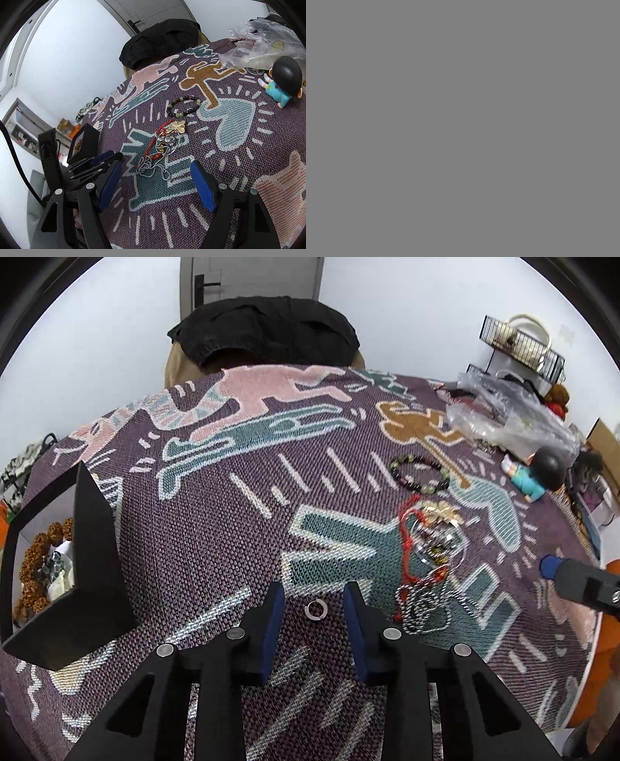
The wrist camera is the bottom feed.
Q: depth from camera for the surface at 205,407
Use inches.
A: 11 inches.
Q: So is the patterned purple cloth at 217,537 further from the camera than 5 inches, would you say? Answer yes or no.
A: Yes.
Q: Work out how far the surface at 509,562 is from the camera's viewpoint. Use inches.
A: 7 inches.
